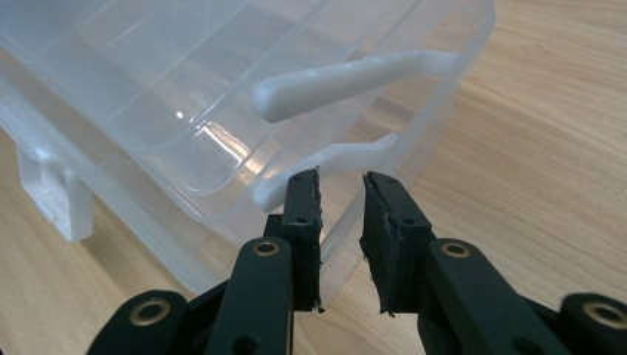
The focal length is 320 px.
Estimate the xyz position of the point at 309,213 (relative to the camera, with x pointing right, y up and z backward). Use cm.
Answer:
(-0.1, -0.9, -8.2)

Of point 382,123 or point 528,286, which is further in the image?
point 382,123

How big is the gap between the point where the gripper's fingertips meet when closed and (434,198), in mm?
124

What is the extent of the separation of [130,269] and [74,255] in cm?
4.9

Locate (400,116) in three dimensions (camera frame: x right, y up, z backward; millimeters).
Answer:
(67, 47, -248)

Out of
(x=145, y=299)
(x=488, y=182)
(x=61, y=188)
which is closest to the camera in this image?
(x=145, y=299)

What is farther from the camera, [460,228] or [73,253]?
[73,253]

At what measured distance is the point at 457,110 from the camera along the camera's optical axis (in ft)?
0.809

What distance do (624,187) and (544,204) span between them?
50 millimetres

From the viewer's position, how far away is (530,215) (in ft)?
0.654

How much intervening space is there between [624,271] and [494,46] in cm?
19.2

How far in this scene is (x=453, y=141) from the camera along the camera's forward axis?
0.234m

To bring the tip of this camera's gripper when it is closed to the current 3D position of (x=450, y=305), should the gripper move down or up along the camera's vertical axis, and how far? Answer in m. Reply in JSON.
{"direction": "down", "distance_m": 0.018}

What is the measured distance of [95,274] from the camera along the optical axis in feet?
0.720

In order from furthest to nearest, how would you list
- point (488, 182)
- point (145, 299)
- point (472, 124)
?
point (472, 124)
point (488, 182)
point (145, 299)

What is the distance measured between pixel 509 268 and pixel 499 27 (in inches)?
8.62

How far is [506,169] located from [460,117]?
0.169ft

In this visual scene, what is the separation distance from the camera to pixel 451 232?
201 millimetres

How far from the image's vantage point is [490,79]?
10.13 inches

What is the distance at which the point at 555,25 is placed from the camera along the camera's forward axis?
27.7 cm

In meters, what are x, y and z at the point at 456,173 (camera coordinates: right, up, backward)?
(0.099, 0.002, -0.221)

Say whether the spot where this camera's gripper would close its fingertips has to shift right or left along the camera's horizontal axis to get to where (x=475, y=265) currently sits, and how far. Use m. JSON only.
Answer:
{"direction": "right", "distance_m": 0.025}

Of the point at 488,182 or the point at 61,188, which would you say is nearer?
the point at 61,188

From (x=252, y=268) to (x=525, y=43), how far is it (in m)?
0.313

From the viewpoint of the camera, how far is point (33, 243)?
23.8 centimetres

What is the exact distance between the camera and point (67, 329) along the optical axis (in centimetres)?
20.3

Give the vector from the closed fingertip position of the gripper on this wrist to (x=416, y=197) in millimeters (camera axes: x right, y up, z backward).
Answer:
(61, -7, -104)
